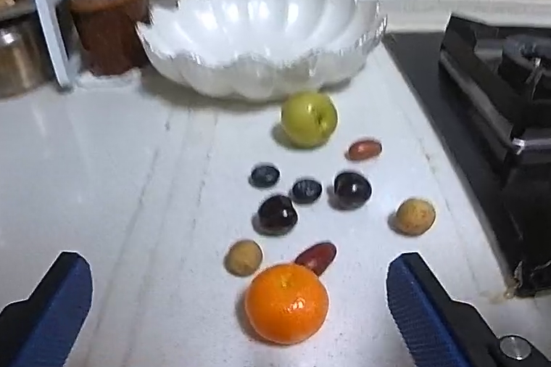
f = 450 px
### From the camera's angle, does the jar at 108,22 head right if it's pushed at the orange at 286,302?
Yes

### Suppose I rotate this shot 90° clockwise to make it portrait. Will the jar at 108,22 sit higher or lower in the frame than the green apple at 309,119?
Higher

